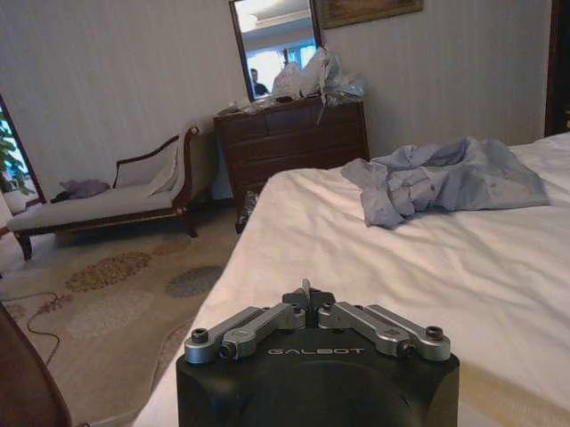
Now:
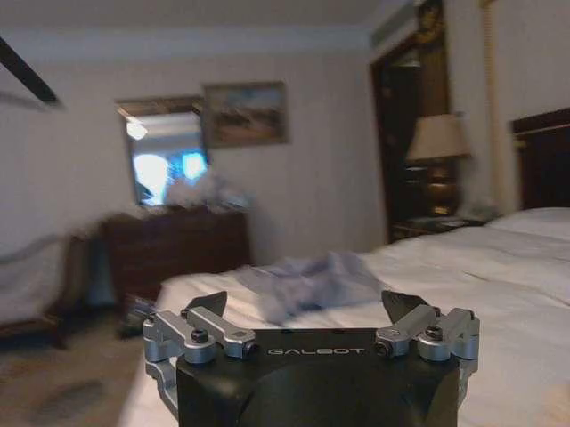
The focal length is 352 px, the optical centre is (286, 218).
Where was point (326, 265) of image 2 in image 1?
[461, 155]
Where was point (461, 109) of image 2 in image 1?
out of view
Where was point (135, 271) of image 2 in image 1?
[250, 167]
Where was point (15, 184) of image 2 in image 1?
[142, 84]
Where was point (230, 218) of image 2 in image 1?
[345, 110]
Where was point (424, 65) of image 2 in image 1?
out of view
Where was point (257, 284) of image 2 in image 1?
[366, 179]
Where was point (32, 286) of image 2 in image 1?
[163, 179]
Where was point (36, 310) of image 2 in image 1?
[168, 201]
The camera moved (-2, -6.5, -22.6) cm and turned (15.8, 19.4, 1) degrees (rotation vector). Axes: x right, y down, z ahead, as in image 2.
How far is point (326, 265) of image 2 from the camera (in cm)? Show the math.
In image 1: (461, 155)
Lens distortion: small
With the camera's turn undone = (461, 155) rotated by (-15.8, -19.4, -1) degrees = (328, 253)
Disparity in y = 253 - 265 = -12 px
Pixels from centre = 253 - 218 = 35 px
Depth = (focal length · move down - pixels from centre · move ahead) / disparity = (352 · (-6.5) - 35 · (-22.6)) / (-12) = (-2288 - (-791)) / (-12) = -1497 / (-12) = 124.8 cm
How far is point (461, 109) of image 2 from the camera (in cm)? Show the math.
In image 1: out of view, so can't triangulate
Estimated depth ≈ 258.7 cm
